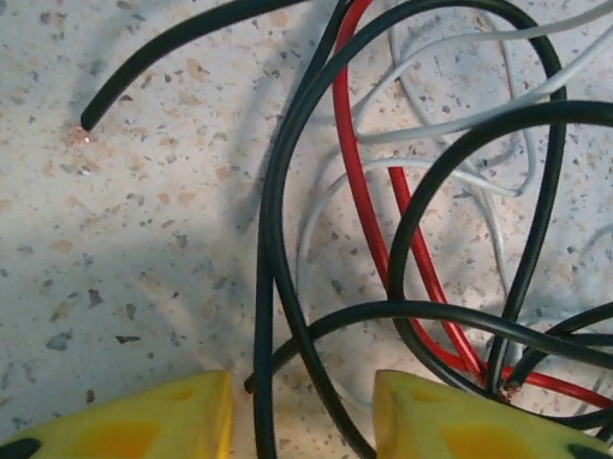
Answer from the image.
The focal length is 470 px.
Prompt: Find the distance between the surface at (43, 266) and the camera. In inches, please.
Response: 3.4 in

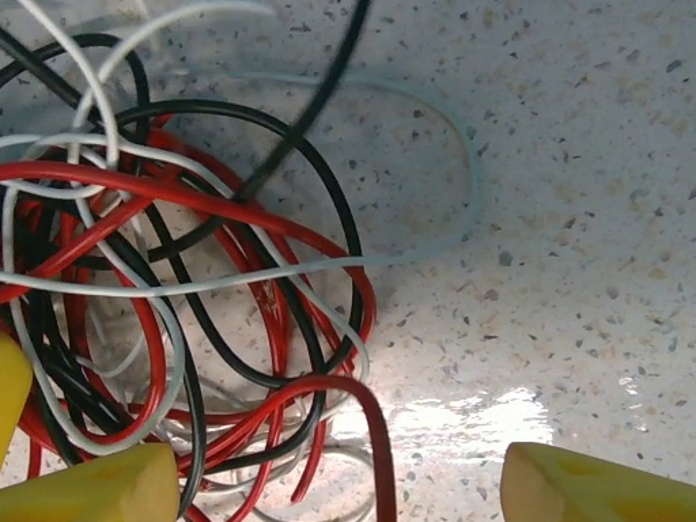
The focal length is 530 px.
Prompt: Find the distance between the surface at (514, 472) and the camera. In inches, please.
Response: 3.4 in

